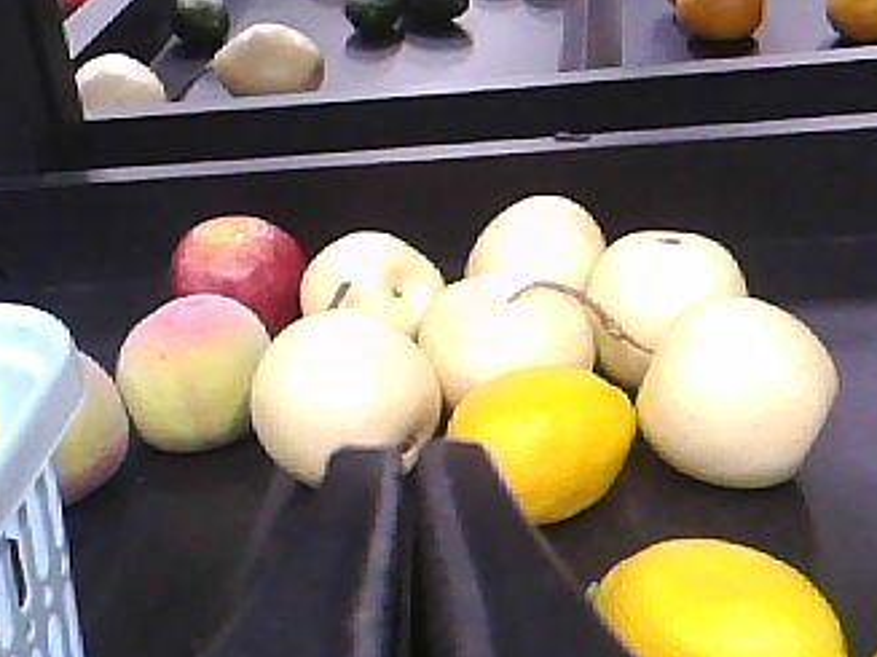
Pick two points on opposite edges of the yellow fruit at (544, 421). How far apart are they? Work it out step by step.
Physical span ≈ 6.4 cm
Edges: (503, 377), (607, 488)
Apparent span = √((607 - 503)² + (488 - 377)²) = 152 px
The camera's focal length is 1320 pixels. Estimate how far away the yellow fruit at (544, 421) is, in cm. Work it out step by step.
Depth = focal length × physical span / apparent span = 1320 × 6.4 / 152 = 55.6 cm
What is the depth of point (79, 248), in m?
0.835
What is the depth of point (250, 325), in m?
0.657
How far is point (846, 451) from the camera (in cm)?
59.2
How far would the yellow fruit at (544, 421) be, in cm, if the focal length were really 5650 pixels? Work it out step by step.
Depth = focal length × physical span / apparent span = 5650 × 6.4 / 152 = 237.9 cm
